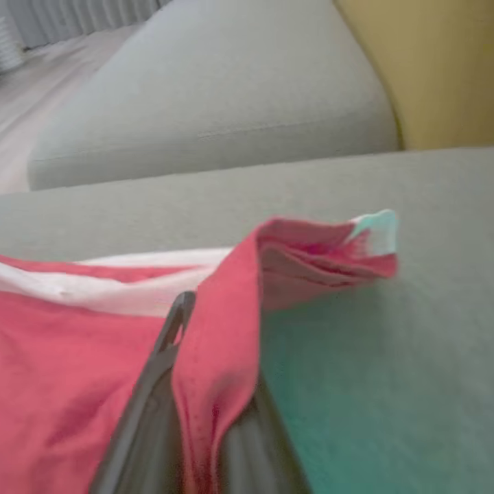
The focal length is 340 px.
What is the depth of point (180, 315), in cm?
9.2
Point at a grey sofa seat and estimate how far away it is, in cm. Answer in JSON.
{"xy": [239, 86], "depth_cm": 46.4}
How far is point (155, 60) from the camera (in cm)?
60.5
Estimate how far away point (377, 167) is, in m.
0.249
